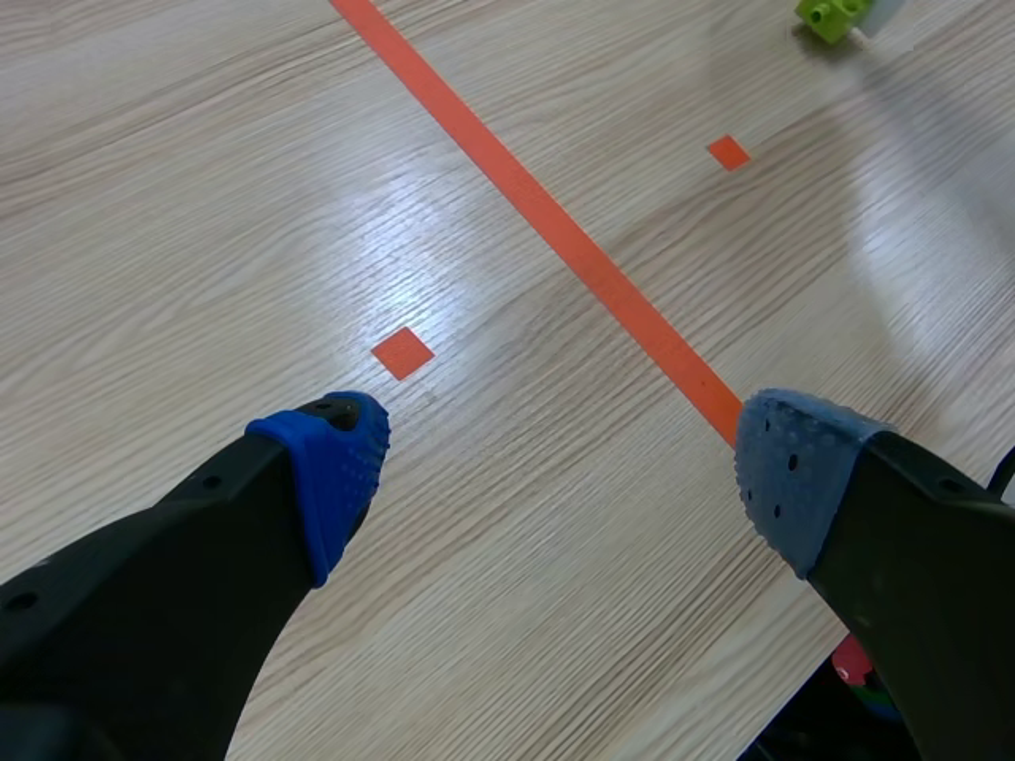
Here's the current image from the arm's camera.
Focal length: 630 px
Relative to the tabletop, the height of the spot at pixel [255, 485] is 6.4 inches.
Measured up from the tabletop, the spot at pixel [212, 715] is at 6.2 inches.
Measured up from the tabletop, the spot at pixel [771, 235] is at 0.0 inches.
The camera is 10.0 inches above the tabletop.
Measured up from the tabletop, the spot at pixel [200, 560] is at 6.7 inches.
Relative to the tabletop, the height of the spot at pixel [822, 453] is 6.4 inches.
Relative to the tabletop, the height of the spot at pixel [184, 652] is 6.6 inches.
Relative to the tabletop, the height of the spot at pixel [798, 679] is 0.0 inches.
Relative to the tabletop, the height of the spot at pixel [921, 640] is 6.7 inches.
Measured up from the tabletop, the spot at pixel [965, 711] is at 6.9 inches.
